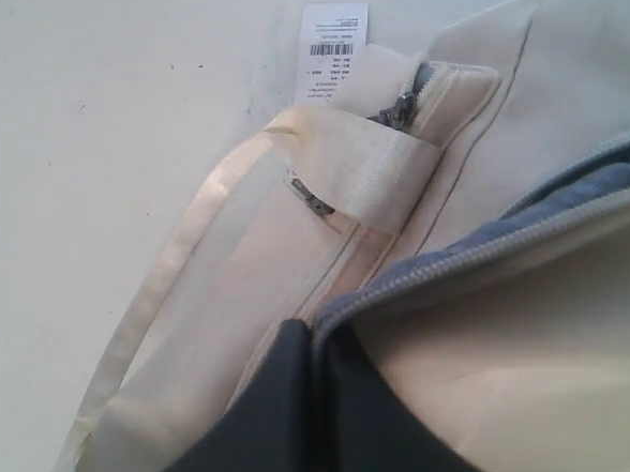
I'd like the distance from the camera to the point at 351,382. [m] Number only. 0.089
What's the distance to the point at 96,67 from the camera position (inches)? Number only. 15.9
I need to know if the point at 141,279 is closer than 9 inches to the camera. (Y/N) N
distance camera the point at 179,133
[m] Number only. 0.382
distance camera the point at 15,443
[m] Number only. 0.353
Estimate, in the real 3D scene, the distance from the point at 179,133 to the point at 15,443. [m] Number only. 0.235
